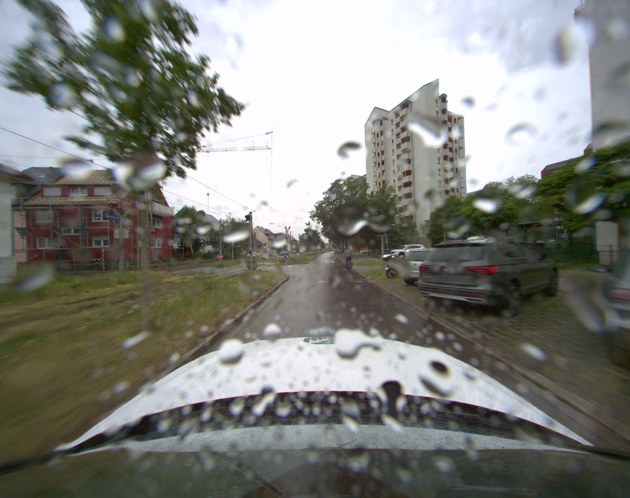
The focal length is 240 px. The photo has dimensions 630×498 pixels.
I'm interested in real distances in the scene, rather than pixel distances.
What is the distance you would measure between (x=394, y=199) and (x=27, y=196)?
48.1m

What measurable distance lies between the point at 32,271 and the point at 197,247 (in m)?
18.5

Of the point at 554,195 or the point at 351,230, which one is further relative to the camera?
the point at 351,230

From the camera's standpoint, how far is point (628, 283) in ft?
8.52

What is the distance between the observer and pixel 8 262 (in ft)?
47.7

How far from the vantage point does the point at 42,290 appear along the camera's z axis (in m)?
9.21

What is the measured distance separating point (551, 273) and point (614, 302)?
4.82 meters

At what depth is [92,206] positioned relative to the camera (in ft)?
81.8

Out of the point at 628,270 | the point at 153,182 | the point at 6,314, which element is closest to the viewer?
the point at 628,270

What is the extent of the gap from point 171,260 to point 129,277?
24.3 meters

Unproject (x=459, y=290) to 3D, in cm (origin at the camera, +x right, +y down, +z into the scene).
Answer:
(296, 89, 497)

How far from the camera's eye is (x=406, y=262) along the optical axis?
30.1 feet

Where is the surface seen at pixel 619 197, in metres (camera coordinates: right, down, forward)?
(10.82, -1.79, 8.49)

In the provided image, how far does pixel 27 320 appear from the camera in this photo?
5948 millimetres

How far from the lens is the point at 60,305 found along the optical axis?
24.2 ft

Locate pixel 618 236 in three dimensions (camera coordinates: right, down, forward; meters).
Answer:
(12.10, -0.42, 9.52)

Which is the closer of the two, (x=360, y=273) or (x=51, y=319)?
(x=51, y=319)

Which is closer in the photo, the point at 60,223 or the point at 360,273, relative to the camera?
the point at 360,273

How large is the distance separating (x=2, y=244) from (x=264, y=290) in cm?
1897

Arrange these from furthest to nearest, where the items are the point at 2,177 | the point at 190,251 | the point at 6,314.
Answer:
the point at 190,251 → the point at 2,177 → the point at 6,314

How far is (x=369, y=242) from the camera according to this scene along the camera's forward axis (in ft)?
164

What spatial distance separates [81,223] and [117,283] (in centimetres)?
1896

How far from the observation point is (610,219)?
9.74 metres
